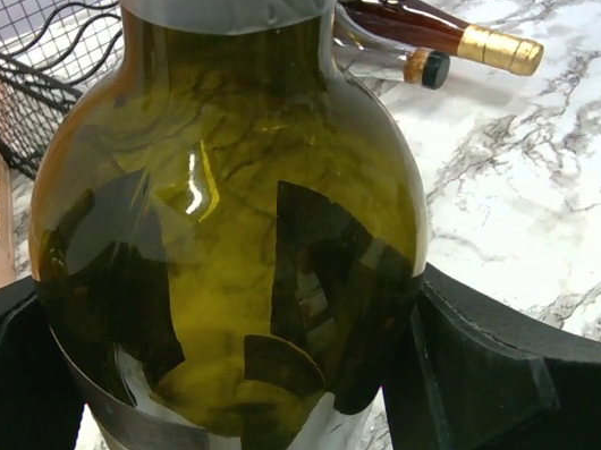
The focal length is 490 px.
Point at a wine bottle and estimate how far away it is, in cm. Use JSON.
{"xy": [229, 230], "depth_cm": 7.3}
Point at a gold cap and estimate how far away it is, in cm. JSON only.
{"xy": [490, 48], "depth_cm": 41.0}
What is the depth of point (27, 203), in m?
0.398
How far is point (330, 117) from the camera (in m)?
0.078
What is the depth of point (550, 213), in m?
0.342
